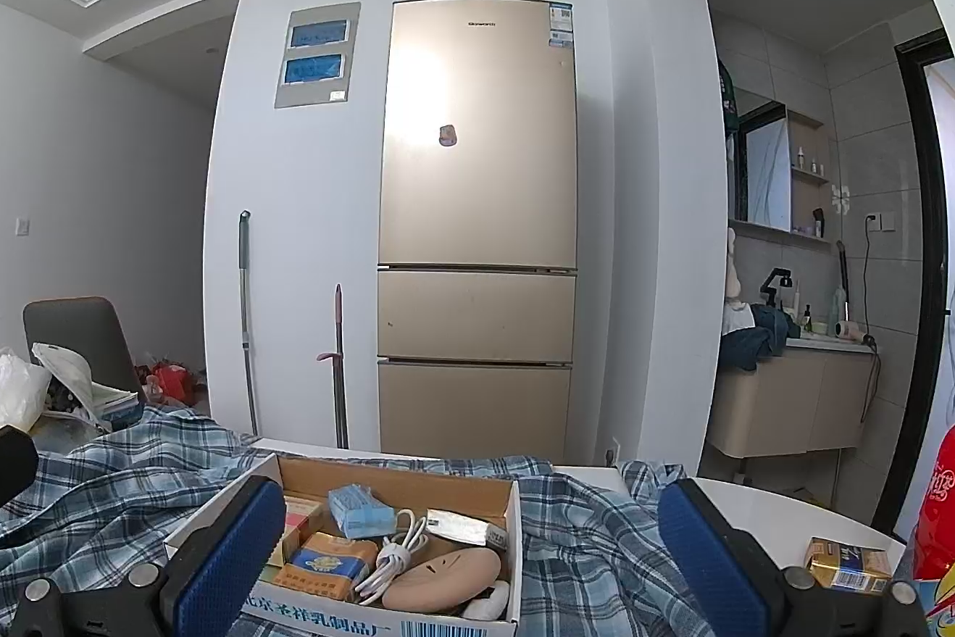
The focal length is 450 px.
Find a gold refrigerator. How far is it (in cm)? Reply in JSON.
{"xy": [479, 169], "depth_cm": 108.9}
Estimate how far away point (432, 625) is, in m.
0.215
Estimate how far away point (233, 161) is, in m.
1.583
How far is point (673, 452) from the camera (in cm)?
128.9
